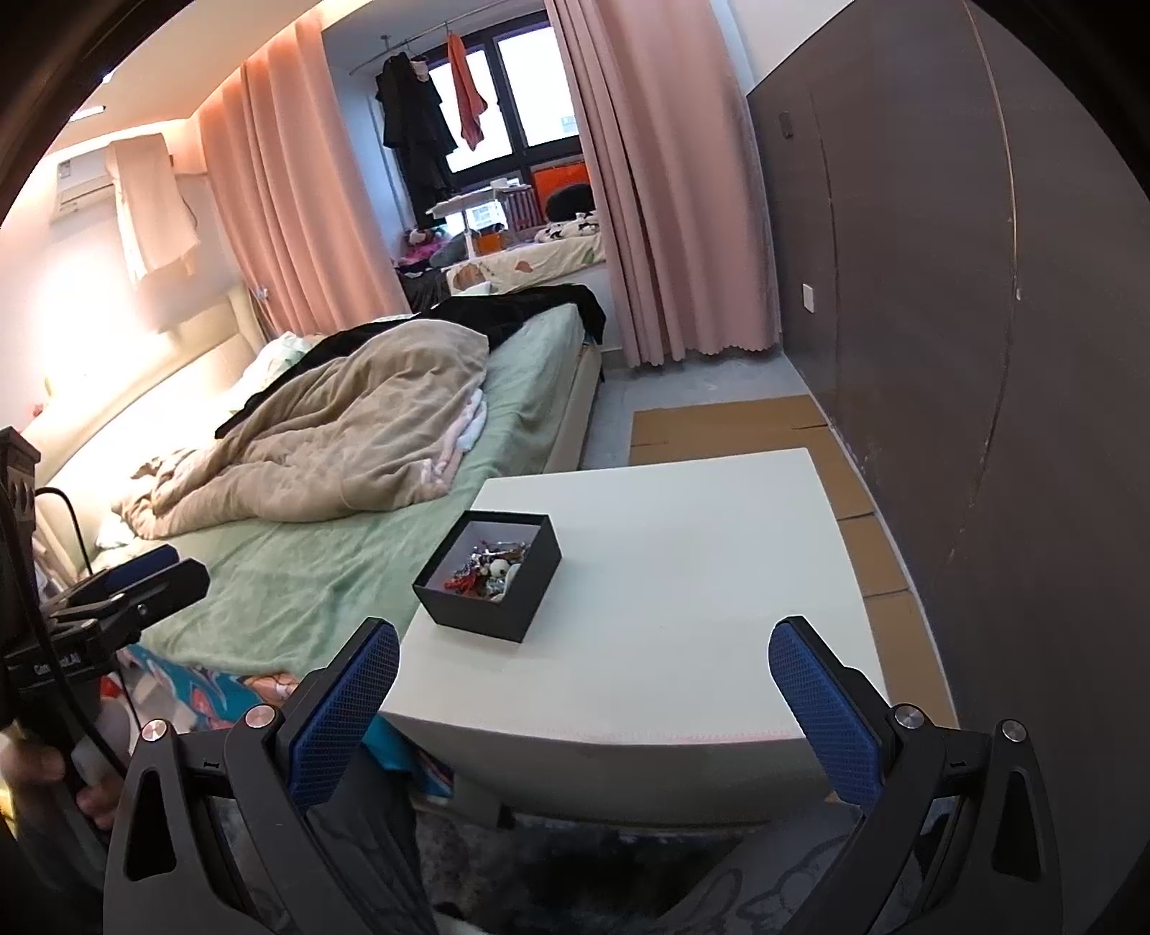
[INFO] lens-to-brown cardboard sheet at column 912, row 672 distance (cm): 61.7
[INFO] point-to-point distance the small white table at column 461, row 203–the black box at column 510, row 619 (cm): 206.7
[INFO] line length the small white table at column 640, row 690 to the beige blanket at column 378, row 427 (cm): 66.2
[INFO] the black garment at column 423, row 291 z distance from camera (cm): 191.0
